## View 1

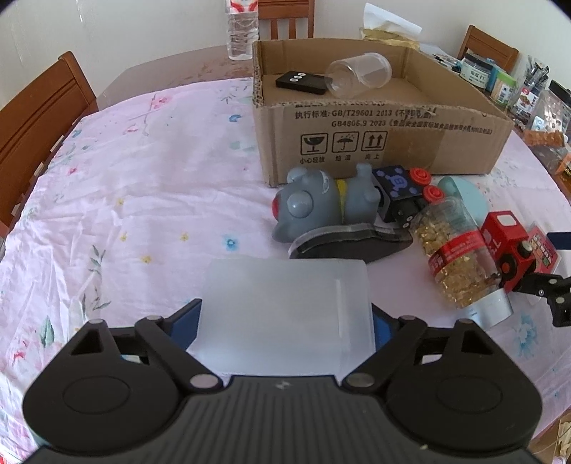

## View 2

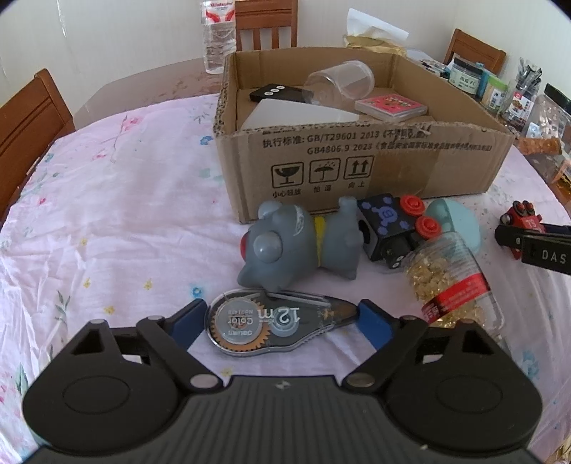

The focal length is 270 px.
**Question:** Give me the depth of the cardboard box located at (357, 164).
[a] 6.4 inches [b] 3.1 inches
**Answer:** a

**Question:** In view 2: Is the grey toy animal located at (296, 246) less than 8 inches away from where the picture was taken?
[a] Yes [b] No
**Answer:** a

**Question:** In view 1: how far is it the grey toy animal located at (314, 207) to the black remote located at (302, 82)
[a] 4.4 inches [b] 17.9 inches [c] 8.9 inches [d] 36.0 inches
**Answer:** c

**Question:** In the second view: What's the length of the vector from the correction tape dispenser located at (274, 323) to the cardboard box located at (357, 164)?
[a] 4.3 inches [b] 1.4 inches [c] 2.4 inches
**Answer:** a

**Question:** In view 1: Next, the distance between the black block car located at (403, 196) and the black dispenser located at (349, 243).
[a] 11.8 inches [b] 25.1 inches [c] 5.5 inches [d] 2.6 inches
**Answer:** d

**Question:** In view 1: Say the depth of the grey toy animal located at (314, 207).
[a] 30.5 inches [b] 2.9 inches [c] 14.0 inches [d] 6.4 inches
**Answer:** d

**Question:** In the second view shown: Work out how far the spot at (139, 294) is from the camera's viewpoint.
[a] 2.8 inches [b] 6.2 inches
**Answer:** b

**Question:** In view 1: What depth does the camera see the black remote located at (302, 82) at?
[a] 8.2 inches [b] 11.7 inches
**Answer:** b

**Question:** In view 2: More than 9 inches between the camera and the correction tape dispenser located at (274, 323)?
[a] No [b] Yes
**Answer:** a

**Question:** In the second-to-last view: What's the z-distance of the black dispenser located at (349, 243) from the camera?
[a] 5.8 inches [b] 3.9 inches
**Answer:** a

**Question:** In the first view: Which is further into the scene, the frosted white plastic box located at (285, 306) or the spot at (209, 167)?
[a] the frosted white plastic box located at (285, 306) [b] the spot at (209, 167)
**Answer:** b

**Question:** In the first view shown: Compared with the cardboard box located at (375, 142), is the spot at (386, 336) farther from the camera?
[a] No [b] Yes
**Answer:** a

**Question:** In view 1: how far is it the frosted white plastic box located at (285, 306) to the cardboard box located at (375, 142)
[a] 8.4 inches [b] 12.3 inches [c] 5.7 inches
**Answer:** c

